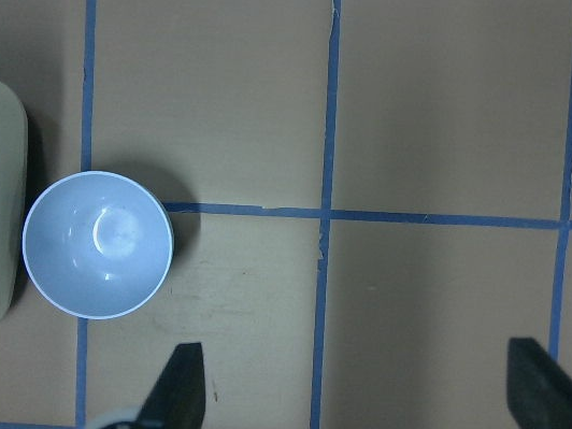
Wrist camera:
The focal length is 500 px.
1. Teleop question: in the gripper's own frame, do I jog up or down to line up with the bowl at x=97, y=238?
Down.
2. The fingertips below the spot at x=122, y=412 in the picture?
No.
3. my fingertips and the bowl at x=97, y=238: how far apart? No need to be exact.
Roughly 413 millimeters.
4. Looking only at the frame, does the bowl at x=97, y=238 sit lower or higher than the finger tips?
Higher.
